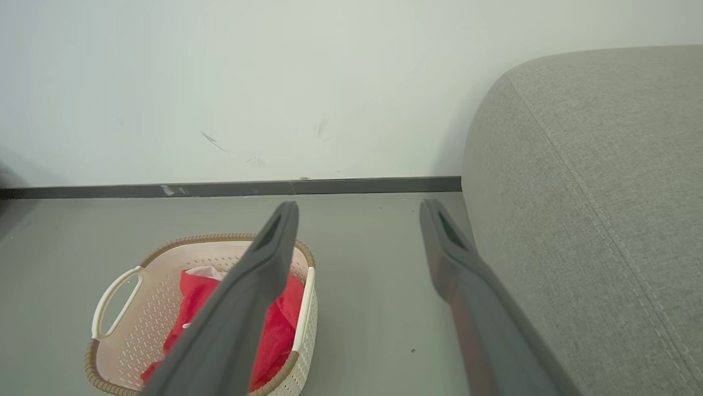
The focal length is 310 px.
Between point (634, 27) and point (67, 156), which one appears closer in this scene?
point (634, 27)

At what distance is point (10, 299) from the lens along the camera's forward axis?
632 millimetres

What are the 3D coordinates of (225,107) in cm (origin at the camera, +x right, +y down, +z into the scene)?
(-25.7, -18.6, 61.4)

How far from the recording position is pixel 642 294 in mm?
189

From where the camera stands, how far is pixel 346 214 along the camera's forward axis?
2.358 feet

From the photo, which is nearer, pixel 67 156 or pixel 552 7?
pixel 552 7

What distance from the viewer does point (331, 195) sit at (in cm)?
76.7

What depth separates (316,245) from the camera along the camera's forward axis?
66.1cm

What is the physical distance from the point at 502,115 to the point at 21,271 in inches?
42.57

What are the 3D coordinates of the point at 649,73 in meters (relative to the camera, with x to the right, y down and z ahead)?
(0.311, -0.129, 0.311)

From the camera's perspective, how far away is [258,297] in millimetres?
76

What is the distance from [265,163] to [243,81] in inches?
7.89

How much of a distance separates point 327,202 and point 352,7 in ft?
1.386

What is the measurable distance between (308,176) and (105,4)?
1.601 ft

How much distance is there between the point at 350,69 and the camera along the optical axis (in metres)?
0.533

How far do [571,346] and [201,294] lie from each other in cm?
46.2

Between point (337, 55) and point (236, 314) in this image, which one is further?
point (337, 55)

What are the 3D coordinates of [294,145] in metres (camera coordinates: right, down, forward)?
(-0.125, -0.116, 0.671)

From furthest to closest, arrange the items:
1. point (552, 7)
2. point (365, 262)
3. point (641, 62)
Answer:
point (365, 262) → point (552, 7) → point (641, 62)

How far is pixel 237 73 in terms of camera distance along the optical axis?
55.9 centimetres

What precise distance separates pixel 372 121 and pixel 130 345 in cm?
55.0

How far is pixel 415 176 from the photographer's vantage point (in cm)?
70.4

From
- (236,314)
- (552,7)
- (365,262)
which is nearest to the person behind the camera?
(236,314)
